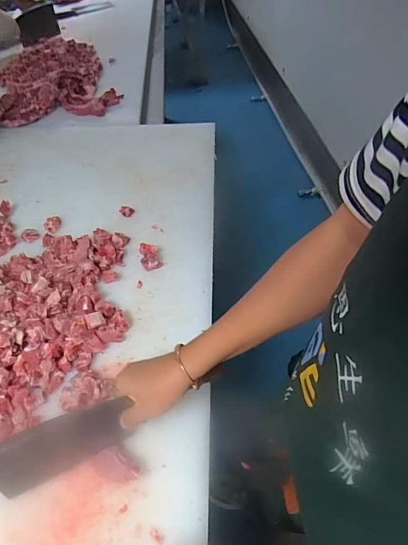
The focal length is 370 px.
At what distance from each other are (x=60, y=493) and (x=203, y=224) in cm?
60.7

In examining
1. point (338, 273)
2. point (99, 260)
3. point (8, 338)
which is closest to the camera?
point (338, 273)

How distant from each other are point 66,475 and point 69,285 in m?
0.337

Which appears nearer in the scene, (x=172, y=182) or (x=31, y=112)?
(x=172, y=182)

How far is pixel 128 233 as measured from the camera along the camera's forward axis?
2.704 feet

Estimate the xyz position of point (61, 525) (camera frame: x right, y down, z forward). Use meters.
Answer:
(-0.195, 0.344, 0.441)

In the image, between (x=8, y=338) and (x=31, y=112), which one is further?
(x=31, y=112)

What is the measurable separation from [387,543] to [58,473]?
0.426 m

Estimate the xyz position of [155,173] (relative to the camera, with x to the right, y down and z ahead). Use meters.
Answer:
(-0.145, -0.251, 0.994)

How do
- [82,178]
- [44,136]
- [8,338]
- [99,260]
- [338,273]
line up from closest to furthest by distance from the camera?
1. [338,273]
2. [8,338]
3. [99,260]
4. [82,178]
5. [44,136]

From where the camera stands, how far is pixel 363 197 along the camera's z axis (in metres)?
0.365

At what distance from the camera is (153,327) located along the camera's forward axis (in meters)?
0.666

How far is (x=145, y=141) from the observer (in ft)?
3.589

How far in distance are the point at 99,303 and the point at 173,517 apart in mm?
373

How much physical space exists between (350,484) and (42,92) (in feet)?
4.184

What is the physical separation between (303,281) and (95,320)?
0.369m

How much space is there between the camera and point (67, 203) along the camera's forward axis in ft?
2.902

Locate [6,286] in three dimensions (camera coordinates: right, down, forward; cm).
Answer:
(-38.8, 3.0, 65.2)

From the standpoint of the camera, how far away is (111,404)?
466 mm

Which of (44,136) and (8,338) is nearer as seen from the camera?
(8,338)

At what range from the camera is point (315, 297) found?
16.78 inches

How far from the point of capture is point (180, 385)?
1.466 feet

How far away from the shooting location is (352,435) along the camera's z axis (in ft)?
0.878
